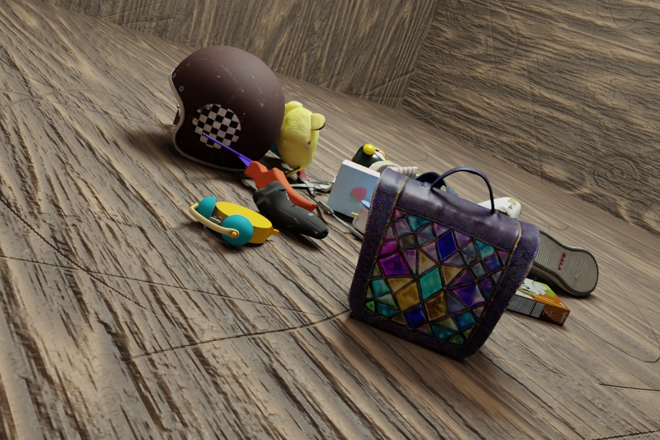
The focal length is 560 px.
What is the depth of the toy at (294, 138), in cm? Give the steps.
Edge pixels: (309, 110), (286, 175)
Actual size across the line of sight ≈ 14.8 cm
Size in pixels = √((309 − 286)² + (175 − 110)²) = 69 px
Distance from the camera = focal length × actual size / size in pixels = 560 × 14.8 / 69 = 120.1 cm
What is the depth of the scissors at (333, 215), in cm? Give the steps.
Edge pixels: (312, 199), (362, 240)
Actual size across the line of sight ≈ 11.6 cm
Size in pixels = √((362 − 312)² + (240 − 199)²) = 65 px
Distance from the camera = focal length × actual size / size in pixels = 560 × 11.6 / 65 = 99.9 cm
